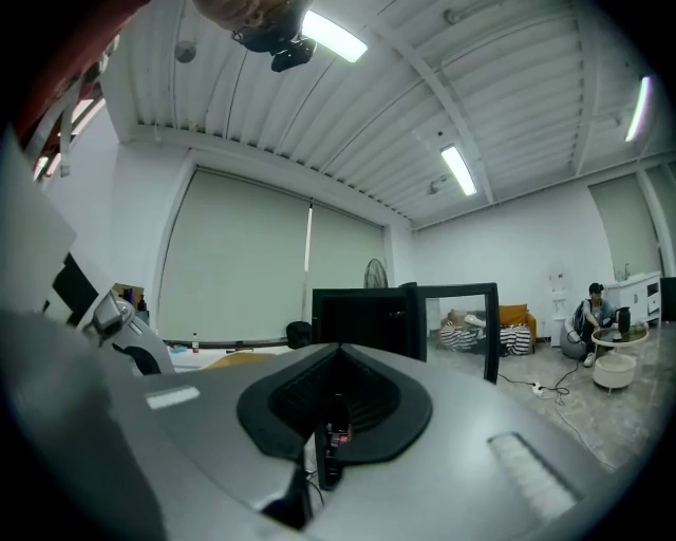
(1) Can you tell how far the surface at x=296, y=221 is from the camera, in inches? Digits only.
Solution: 89.3
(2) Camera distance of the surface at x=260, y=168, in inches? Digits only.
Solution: 70.5
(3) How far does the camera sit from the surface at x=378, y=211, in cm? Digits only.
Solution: 303.5
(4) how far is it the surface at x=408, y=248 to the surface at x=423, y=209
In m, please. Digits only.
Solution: 0.948
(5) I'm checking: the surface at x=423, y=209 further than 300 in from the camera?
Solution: no
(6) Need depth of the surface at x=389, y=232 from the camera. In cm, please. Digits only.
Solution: 329.4
